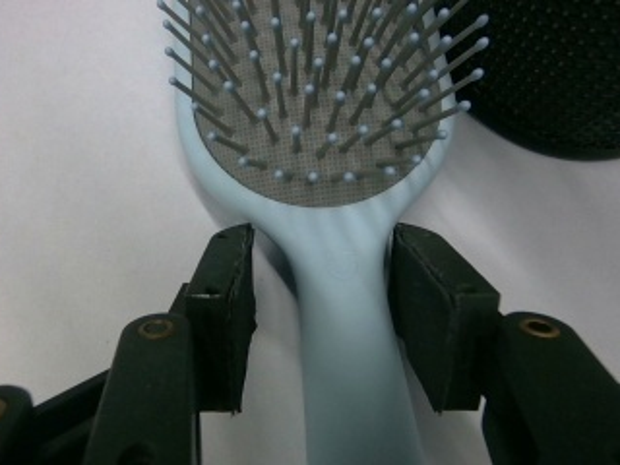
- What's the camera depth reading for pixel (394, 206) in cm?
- about 8.8 centimetres
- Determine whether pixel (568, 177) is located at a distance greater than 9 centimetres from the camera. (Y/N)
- Y
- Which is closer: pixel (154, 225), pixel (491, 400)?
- pixel (491, 400)
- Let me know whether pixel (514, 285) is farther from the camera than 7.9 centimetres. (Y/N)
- Y
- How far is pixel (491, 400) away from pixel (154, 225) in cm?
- about 9.0 centimetres
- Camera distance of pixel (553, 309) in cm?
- about 11.4 centimetres
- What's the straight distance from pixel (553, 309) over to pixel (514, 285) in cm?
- about 1.1 centimetres
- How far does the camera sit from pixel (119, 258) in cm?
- about 11.1 centimetres
